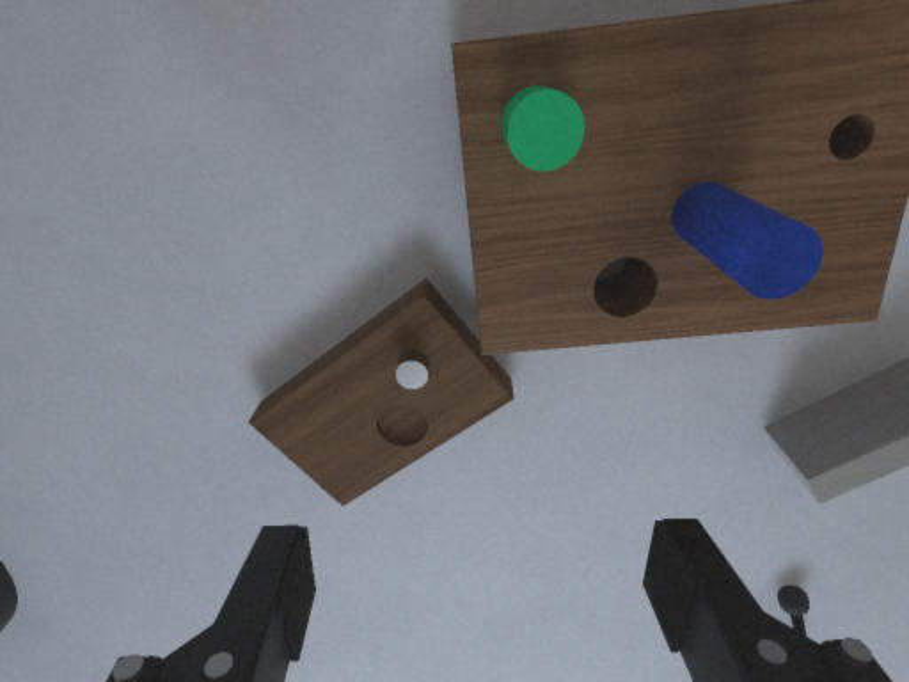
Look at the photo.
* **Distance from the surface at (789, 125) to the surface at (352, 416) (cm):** 15.4
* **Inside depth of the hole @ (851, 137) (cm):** 1.4
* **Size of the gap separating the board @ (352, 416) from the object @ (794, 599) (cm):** 16.4
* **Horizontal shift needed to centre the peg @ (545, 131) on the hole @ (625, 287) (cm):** 5.1
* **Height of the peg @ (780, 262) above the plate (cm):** 4.0
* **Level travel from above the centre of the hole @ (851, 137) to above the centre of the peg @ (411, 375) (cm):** 13.4
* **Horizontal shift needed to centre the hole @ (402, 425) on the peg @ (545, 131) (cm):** 10.9
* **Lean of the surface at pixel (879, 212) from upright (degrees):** 90
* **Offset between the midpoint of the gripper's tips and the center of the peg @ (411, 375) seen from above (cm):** 2.7
